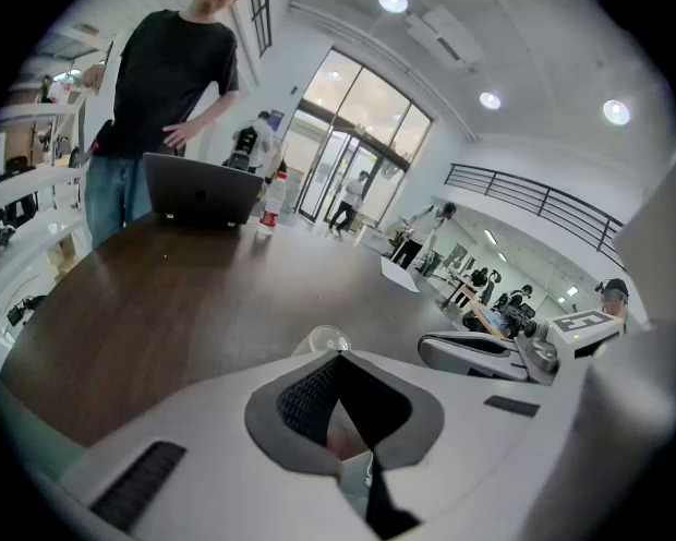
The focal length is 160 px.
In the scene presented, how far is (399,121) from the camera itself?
11.897ft

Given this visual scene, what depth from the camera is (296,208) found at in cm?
424.9

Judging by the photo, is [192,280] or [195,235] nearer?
[192,280]

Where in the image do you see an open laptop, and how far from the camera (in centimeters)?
[201, 190], 32.7 centimeters

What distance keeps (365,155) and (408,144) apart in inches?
56.56

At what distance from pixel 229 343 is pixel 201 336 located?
0.150 feet

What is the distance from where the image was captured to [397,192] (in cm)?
446.8

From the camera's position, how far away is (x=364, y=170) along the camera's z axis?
4.151 metres

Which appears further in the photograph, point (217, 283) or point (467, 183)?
point (467, 183)

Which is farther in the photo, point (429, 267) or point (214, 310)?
point (429, 267)

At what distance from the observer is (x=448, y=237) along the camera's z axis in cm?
509.6

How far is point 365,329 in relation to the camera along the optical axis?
0.385m

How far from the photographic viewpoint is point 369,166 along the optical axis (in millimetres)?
4168

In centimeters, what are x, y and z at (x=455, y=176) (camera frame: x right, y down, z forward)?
(366.8, -295.1, 411.2)

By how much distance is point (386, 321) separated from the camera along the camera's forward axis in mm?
450

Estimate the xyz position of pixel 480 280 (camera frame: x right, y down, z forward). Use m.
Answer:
(3.315, 0.242, 3.153)

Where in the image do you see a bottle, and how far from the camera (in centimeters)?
(270, 201), 52.0 centimeters

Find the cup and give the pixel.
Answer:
[324, 340]

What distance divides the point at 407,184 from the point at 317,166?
8.379 ft

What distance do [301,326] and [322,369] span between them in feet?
0.788
